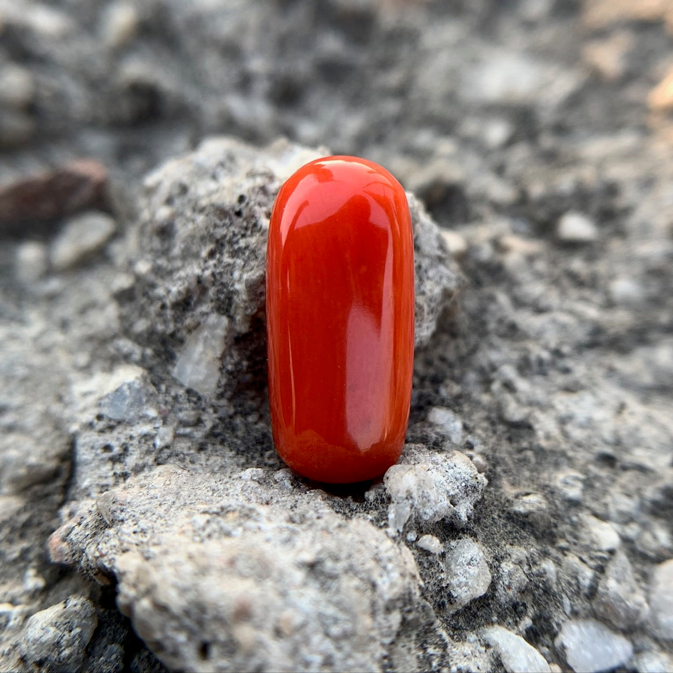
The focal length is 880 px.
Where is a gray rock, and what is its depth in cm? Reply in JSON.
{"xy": [230, 262], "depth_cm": 5.2}
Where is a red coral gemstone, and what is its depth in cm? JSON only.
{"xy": [339, 318], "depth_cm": 4.6}
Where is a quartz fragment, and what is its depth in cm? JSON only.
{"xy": [432, 488], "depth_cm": 4.7}
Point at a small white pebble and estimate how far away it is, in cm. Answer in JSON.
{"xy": [577, 228], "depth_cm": 6.2}
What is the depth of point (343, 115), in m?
0.07
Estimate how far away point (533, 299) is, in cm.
6.0
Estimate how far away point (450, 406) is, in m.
0.05
